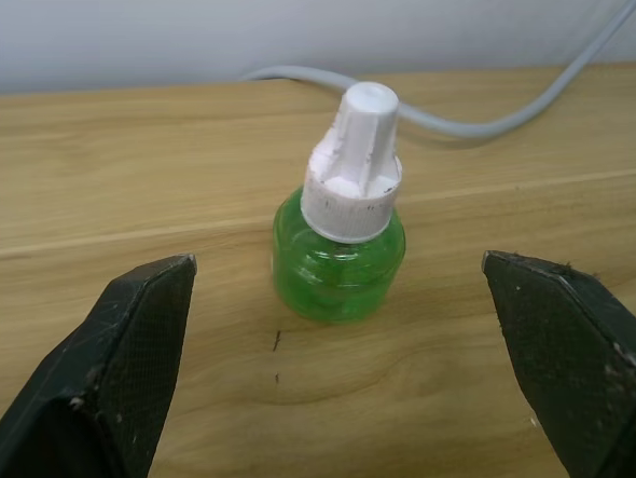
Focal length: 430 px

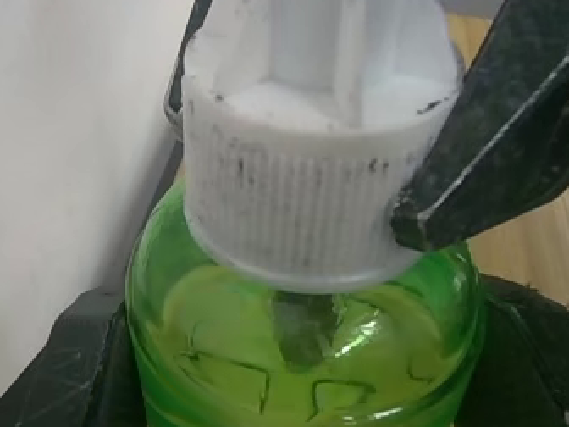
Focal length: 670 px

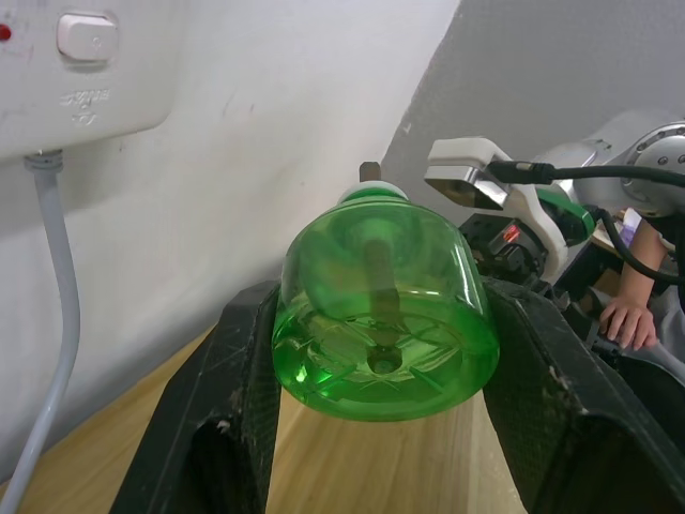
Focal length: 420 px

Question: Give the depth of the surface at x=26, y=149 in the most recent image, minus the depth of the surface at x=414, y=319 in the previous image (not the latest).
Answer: 5.5 cm

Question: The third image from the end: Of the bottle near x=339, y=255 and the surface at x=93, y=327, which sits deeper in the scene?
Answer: the bottle near x=339, y=255

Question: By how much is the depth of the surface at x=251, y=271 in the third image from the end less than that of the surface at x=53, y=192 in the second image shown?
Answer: 10.4 cm

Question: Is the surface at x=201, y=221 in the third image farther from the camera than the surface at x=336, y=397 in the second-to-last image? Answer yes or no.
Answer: yes

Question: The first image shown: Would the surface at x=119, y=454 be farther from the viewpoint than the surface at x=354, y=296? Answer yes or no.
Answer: no

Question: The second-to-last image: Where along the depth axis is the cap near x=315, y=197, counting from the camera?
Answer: ~5.6 cm

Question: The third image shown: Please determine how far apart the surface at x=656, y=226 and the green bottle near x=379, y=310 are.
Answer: ~30.2 cm

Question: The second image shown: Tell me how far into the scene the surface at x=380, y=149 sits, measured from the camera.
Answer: ~5.5 cm

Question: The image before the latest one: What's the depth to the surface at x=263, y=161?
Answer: ~5.5 cm

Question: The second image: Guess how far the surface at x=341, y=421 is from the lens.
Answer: ~6.9 cm

